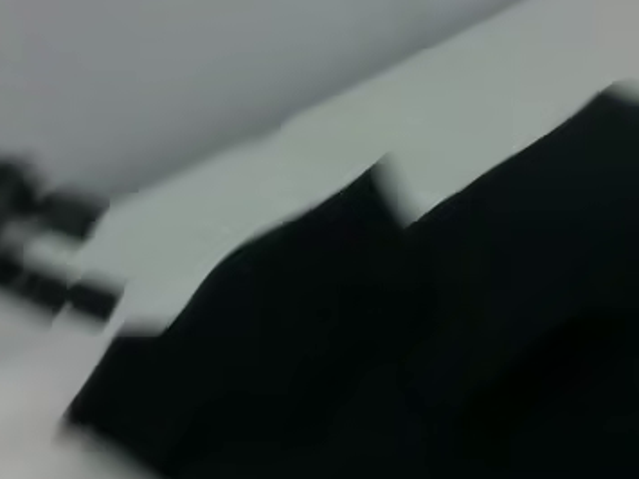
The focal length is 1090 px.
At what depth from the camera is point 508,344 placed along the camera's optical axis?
1.520 ft

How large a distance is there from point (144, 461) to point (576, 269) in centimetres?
21.1

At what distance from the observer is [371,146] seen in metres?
0.750

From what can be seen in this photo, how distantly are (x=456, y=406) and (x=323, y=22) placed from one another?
1.649 ft

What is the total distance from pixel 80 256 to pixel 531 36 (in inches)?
15.55

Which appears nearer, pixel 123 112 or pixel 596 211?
pixel 596 211

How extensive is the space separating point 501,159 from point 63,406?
298 millimetres

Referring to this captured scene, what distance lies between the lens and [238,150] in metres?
0.825

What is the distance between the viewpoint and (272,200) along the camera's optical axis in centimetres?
71.2

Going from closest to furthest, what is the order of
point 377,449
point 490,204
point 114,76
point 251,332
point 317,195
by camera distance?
point 377,449, point 251,332, point 490,204, point 317,195, point 114,76

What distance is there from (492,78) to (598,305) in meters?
0.362

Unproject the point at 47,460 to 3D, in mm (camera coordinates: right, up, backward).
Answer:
(-123, -99, -493)

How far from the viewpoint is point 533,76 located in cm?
77.7

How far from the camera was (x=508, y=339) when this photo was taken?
0.467 metres

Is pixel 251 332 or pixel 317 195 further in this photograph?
pixel 317 195

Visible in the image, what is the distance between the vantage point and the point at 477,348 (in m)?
0.469

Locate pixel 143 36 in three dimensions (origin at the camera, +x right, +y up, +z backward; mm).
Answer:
(-132, 151, -804)

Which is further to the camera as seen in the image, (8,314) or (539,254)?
(8,314)

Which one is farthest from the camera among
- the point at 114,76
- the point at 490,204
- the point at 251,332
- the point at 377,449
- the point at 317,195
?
the point at 114,76

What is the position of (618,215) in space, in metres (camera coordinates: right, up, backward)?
(0.145, 0.012, -0.542)

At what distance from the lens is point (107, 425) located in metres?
0.495

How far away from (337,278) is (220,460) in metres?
0.130

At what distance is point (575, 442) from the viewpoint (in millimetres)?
402
